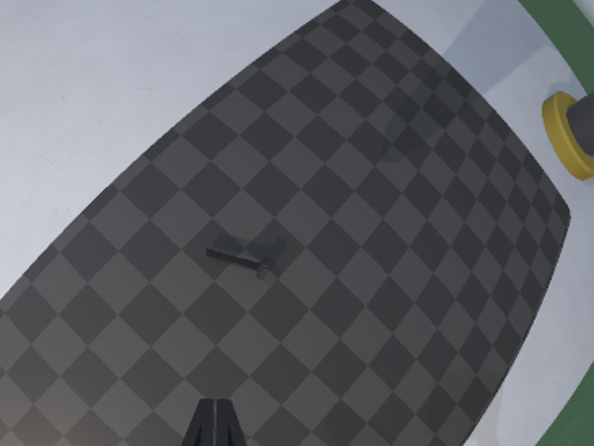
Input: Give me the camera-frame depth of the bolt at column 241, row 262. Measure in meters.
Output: about 0.185 meters
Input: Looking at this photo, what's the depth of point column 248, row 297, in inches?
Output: about 7.4 inches
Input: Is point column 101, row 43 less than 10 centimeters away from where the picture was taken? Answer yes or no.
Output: no
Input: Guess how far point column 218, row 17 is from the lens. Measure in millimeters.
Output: about 236 millimeters
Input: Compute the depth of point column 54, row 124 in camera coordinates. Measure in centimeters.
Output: about 18.4 centimeters
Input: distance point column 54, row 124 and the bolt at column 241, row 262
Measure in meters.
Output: about 0.143 meters
